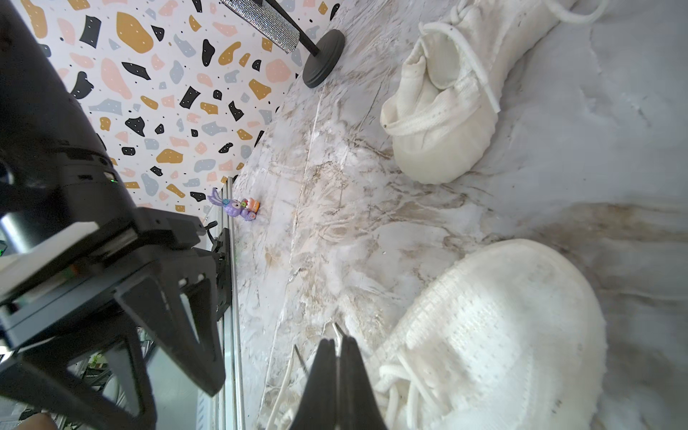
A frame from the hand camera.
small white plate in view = False.
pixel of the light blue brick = Light blue brick not visible.
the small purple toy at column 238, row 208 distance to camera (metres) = 0.46
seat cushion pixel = Not visible.
